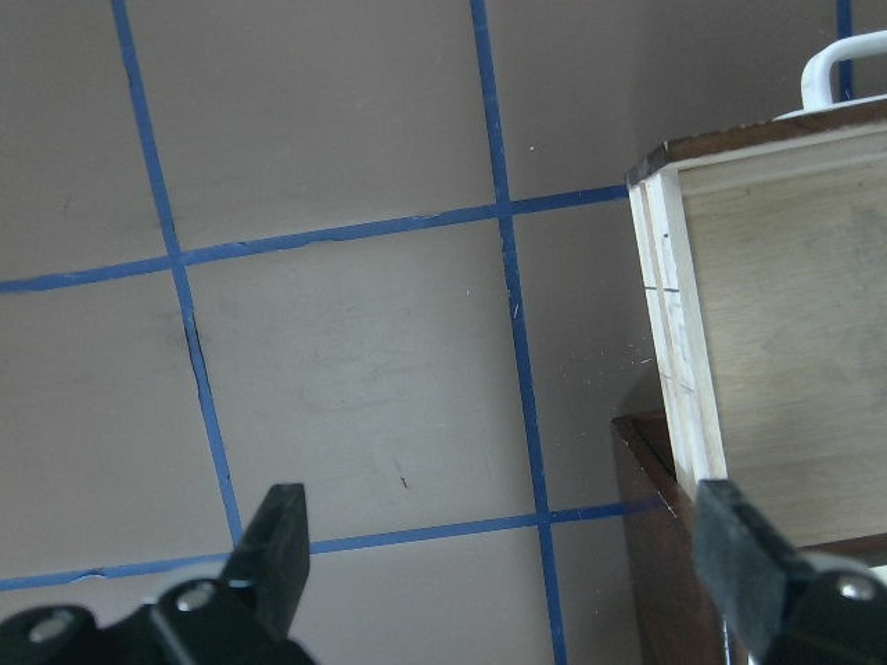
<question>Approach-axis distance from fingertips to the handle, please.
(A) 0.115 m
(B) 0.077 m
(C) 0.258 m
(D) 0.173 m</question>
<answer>D</answer>
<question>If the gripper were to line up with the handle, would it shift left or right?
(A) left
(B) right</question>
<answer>B</answer>
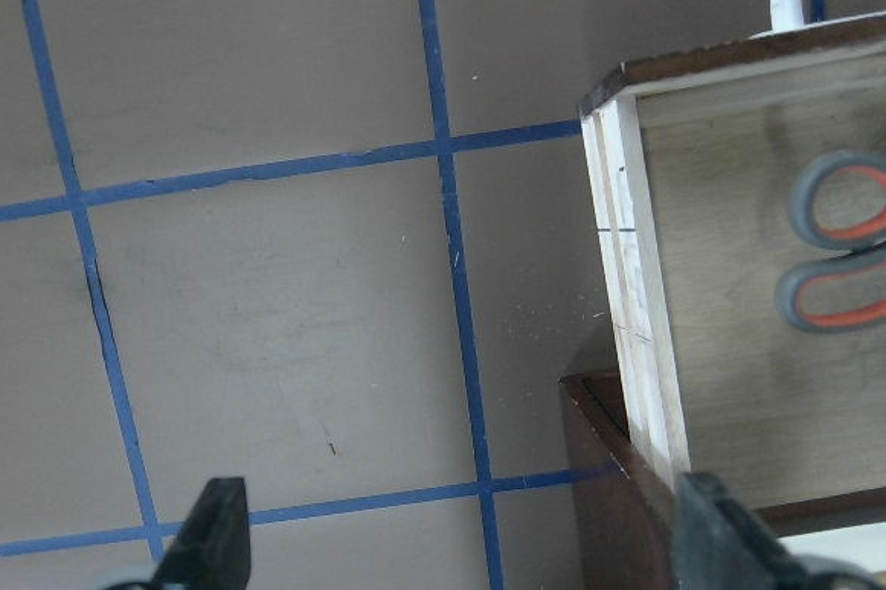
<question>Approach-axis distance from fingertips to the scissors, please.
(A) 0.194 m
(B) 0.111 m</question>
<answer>A</answer>
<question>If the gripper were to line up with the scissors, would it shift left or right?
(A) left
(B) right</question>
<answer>B</answer>
